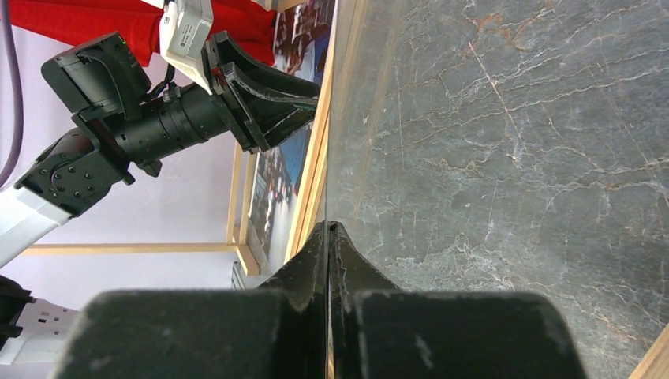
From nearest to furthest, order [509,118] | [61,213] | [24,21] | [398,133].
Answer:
[509,118] < [398,133] < [61,213] < [24,21]

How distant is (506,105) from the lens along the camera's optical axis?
0.177 m

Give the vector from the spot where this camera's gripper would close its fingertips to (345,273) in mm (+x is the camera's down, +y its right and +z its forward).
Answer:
(5, 5, -61)

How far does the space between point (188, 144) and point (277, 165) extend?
21.4 cm

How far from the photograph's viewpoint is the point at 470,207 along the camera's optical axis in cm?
19.4

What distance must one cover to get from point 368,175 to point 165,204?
2.082 ft

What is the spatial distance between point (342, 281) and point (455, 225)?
14.1 cm

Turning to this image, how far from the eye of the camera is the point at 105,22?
429 mm

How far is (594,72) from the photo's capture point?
14.0 centimetres

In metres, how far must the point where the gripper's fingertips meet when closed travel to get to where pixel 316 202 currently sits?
0.247

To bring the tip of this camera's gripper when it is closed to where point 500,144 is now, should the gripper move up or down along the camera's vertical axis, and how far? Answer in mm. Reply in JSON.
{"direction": "up", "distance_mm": 41}

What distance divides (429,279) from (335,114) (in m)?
0.212

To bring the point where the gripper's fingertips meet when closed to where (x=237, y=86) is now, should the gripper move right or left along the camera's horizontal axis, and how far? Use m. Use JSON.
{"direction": "left", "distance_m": 0.084}

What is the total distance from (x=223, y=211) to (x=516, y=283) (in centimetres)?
75.2

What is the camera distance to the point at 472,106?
7.78 inches

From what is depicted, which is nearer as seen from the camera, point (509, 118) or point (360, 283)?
point (360, 283)

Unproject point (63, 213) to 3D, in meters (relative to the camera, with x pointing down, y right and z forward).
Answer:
(0.023, -0.267, 0.336)

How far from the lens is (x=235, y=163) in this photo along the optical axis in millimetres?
701

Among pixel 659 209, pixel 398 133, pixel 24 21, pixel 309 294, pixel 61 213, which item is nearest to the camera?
pixel 309 294

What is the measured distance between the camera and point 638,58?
5.00 inches

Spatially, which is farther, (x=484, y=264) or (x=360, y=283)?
(x=484, y=264)

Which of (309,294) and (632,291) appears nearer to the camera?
(309,294)

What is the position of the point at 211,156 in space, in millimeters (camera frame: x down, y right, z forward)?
(-78, -279, 786)

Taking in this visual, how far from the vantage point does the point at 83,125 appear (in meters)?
0.305

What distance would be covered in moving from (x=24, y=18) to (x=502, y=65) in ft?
1.857

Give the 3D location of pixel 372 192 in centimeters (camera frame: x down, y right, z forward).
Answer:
(0.1, 3.4, 29.0)

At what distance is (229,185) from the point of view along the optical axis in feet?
2.677
